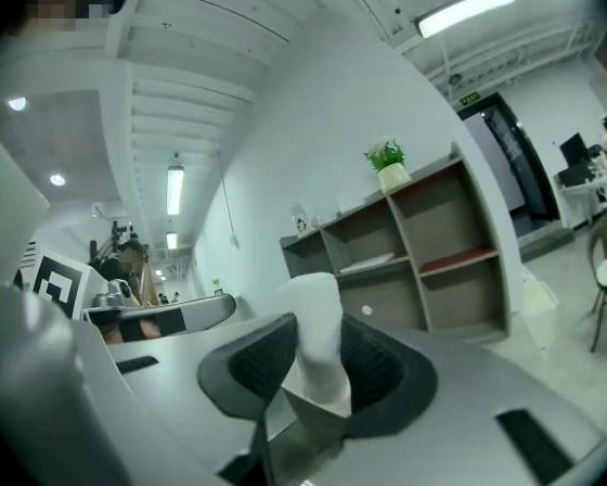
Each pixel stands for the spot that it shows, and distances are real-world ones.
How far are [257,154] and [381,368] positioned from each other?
4.544 ft

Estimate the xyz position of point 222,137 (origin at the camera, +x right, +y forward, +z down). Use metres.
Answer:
(-0.979, 1.632, -1.238)

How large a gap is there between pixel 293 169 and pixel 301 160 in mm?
84

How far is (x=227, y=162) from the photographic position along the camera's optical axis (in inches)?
62.96

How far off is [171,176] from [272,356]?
2102 millimetres

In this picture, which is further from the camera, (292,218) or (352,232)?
(292,218)

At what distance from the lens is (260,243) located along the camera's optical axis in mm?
1265

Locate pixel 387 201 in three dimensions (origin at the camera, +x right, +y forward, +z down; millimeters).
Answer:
(283, 499, -141)

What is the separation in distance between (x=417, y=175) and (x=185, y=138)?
7.122ft

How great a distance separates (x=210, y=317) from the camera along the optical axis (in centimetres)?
13.2

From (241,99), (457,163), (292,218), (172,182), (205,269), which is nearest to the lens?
(457,163)

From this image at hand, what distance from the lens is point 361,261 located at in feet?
2.061

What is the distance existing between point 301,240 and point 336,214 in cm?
20.6

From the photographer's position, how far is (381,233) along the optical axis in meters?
0.603

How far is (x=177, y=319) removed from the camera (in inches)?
4.23

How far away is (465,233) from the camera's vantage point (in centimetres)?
38.3

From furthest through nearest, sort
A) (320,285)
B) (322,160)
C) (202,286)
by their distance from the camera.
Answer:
1. (202,286)
2. (322,160)
3. (320,285)

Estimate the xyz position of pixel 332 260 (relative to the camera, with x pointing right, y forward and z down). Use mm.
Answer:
(115, 647, 73)

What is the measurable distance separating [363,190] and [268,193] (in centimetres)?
70.0

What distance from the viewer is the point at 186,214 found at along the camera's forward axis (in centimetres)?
282.8

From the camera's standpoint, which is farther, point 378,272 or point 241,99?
point 241,99

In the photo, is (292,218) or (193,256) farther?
(193,256)

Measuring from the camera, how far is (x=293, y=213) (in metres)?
0.834
